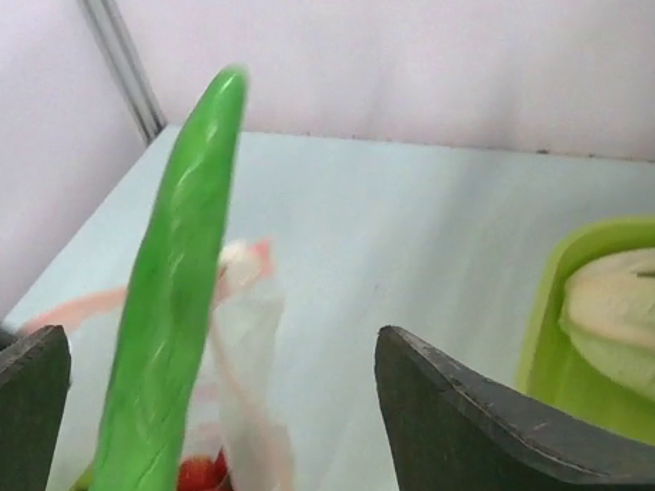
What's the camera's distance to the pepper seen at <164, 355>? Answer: Looks like 19.3 cm.
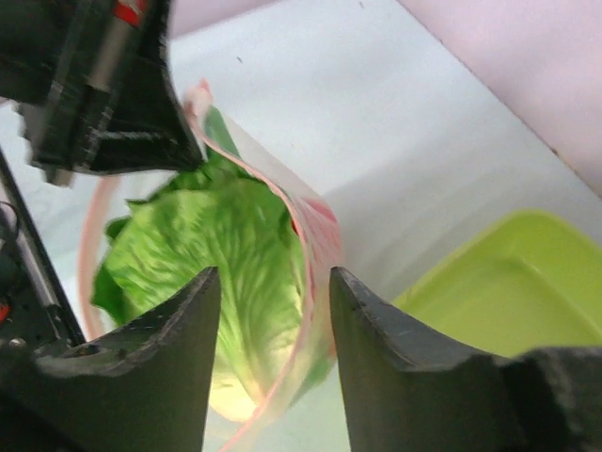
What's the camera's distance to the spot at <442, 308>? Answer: Looks like 51.3 cm.
